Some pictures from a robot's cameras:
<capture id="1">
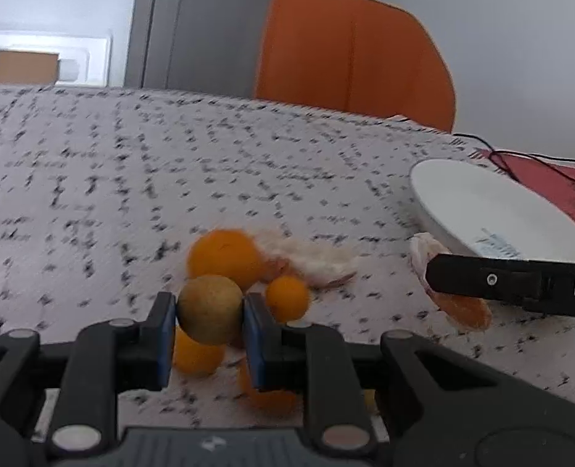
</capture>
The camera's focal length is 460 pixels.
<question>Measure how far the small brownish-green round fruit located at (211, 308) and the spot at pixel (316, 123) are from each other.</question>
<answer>428 millimetres.</answer>
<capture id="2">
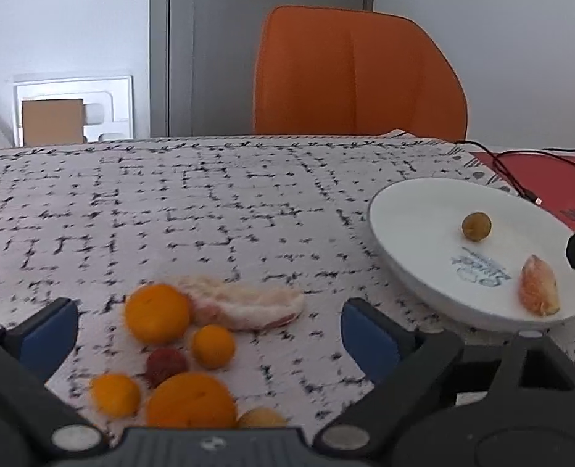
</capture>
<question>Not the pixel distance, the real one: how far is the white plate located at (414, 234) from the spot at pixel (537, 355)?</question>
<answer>302 millimetres.</answer>
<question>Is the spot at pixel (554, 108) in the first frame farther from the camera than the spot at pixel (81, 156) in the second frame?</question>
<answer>Yes.</answer>
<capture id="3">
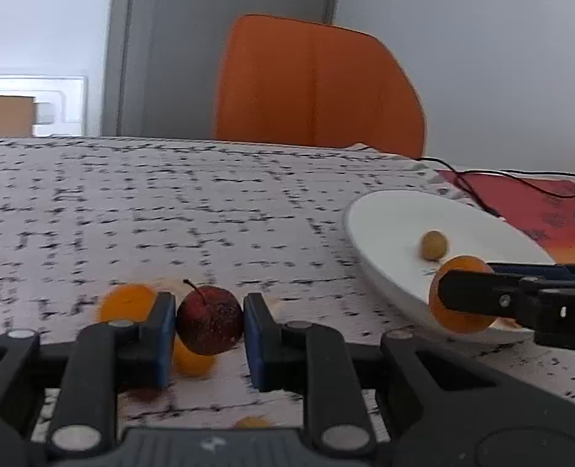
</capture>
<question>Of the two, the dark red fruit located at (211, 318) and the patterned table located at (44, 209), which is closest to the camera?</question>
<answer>The dark red fruit.</answer>
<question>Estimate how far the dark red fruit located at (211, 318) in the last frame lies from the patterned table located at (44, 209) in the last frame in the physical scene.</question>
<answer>269 millimetres.</answer>
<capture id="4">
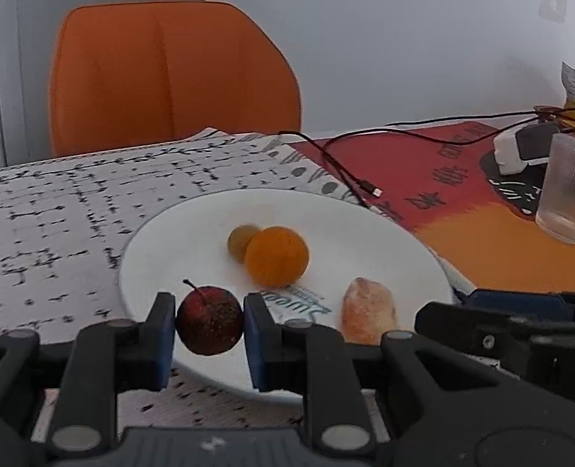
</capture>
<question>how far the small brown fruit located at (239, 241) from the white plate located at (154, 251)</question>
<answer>63 millimetres.</answer>
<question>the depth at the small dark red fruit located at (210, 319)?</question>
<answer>133 millimetres.</answer>
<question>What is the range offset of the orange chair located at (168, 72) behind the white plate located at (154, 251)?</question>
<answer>472 millimetres.</answer>
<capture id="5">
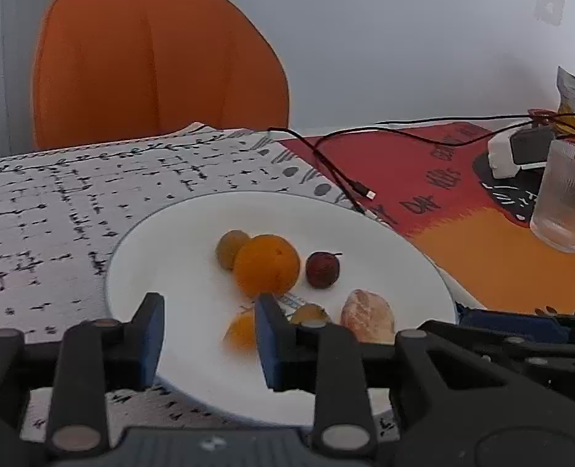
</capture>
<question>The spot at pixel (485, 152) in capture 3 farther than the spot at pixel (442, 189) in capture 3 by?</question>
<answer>560 millimetres.</answer>
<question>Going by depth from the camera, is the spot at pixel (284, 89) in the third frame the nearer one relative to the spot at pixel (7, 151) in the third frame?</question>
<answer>No.</answer>
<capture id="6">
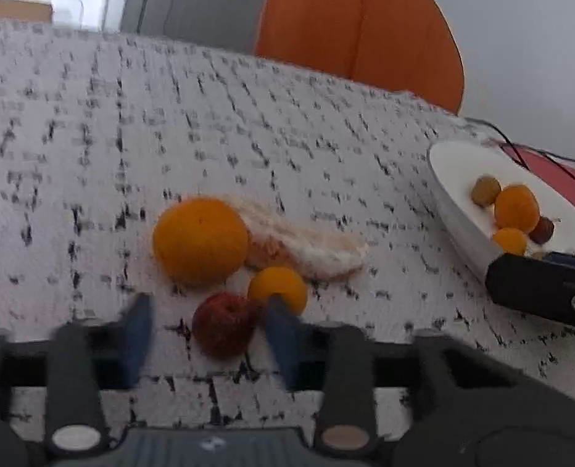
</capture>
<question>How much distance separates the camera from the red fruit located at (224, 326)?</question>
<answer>158 millimetres.</answer>
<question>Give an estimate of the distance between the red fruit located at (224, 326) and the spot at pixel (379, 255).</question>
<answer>128 millimetres.</answer>
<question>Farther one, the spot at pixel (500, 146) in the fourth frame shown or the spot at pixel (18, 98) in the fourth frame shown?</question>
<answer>The spot at pixel (18, 98) in the fourth frame shown.</answer>
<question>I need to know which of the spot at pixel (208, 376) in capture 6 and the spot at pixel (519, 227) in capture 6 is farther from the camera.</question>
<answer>The spot at pixel (519, 227) in capture 6.</answer>
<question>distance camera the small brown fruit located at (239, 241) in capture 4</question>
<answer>324 millimetres.</answer>
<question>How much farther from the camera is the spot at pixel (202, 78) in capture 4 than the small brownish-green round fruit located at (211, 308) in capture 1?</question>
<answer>657 millimetres.</answer>
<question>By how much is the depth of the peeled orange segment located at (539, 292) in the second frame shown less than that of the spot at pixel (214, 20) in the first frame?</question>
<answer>1257 millimetres.</answer>
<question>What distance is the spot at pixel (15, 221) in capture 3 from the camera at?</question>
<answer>309 millimetres.</answer>
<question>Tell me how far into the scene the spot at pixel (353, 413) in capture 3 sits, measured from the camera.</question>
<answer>70 millimetres.</answer>
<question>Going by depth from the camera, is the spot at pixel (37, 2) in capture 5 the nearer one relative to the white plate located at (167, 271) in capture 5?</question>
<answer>No.</answer>
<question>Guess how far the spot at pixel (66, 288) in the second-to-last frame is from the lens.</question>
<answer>268 millimetres.</answer>
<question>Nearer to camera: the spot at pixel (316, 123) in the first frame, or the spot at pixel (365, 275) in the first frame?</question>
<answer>The spot at pixel (365, 275) in the first frame.</answer>
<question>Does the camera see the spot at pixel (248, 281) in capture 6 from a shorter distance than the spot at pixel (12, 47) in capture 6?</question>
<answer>Yes.</answer>
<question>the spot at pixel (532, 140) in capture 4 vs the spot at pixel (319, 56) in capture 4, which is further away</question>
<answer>The spot at pixel (319, 56) in capture 4.</answer>
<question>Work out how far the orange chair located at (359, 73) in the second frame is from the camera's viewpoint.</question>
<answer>864 millimetres.</answer>
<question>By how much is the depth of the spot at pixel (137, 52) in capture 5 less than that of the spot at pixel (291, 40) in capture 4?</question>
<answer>569 millimetres.</answer>
